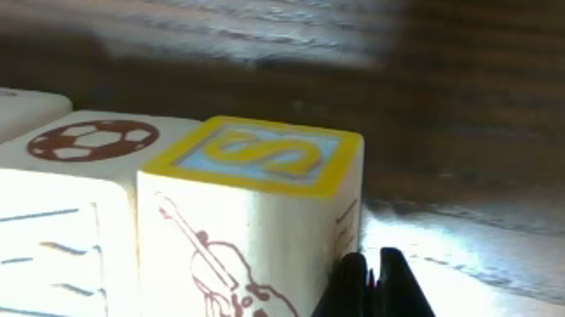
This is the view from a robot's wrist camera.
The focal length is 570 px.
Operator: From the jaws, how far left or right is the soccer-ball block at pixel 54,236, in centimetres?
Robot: 4.8 left
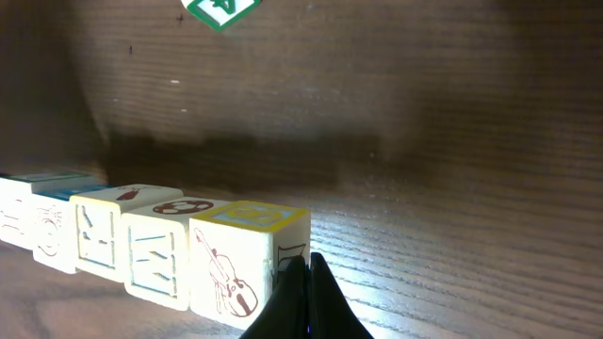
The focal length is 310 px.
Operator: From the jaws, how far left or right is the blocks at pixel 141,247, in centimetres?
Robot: 5.1 left
